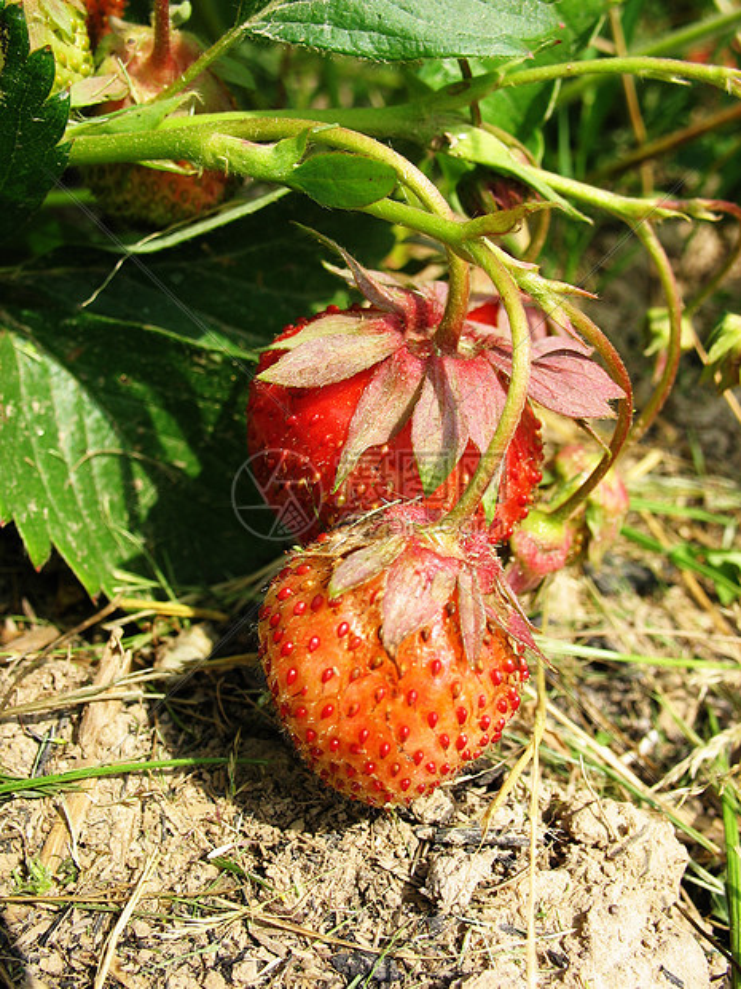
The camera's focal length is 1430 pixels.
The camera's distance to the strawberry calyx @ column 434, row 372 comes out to 16 centimetres.
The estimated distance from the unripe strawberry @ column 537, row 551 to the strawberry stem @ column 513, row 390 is 3 centimetres.
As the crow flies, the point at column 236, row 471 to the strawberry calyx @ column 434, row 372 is 4 centimetres.
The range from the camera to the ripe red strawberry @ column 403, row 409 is 16 centimetres.
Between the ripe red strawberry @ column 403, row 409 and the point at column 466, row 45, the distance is 4 centimetres.
